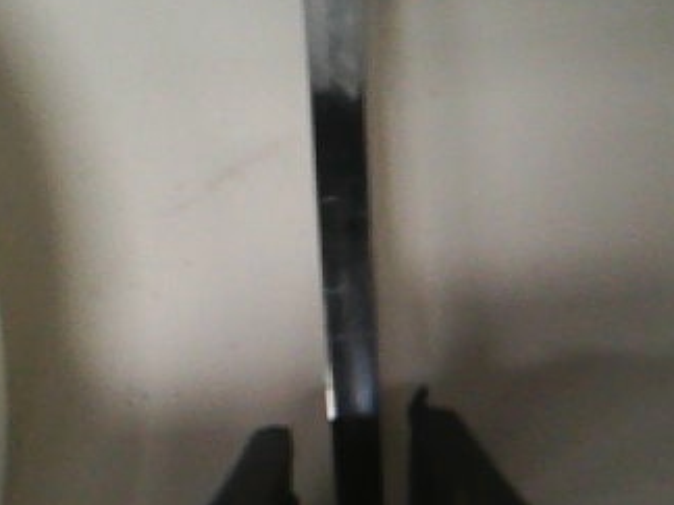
What distance separates the spot at pixel (585, 283) from the camera? (Unit: millimeters) Answer in a sentence. In camera coordinates, the spot at pixel (585, 283) has a depth of 123 millimetres.
Please tell me the depth of the spot at pixel (415, 44) as seen from the camera. (Unit: millimeters) Answer in a sentence. The spot at pixel (415, 44) lies at roughly 125 millimetres from the camera.
How far off is the spot at pixel (263, 206) from whoever took this picture? (Unit: millimeters) Answer in a sentence. Looking through the camera, the spot at pixel (263, 206) is about 129 millimetres away.
Tell me the distance between the camera and the spot at pixel (134, 499). (Unit: millimeters) Answer in a sentence. Seen from the camera, the spot at pixel (134, 499) lies at a depth of 134 millimetres.
Check whether the distance from the camera to the spot at pixel (525, 256) exceeds 80 millimetres. yes
What distance separates the spot at pixel (263, 206) from the spot at pixel (415, 44)? (Unit: millimeters) Answer in a sentence. The Euclidean distance from the spot at pixel (263, 206) to the spot at pixel (415, 44) measures 28 millimetres.
Can you tell how far the spot at pixel (415, 98) is from the camera? (Unit: millimeters) Answer in a sentence. The spot at pixel (415, 98) has a depth from the camera of 125 millimetres.
